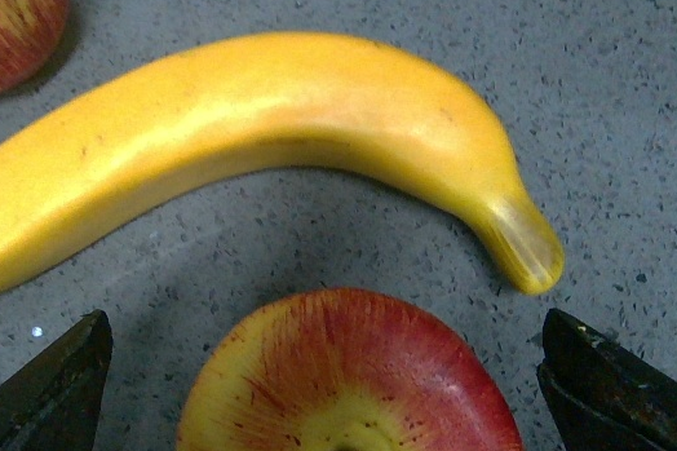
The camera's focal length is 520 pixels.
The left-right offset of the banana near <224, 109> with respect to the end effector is 2.2 centimetres to the left.
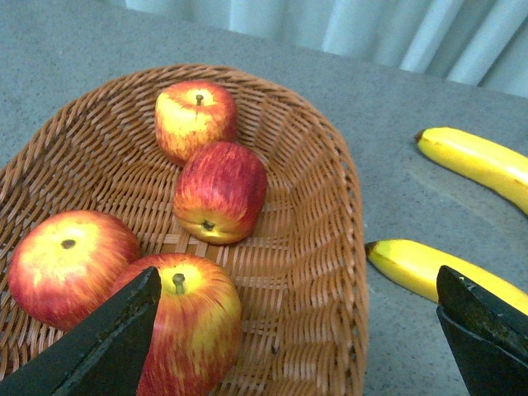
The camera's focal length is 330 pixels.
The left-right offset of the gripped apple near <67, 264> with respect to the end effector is 11.2 centimetres to the left.
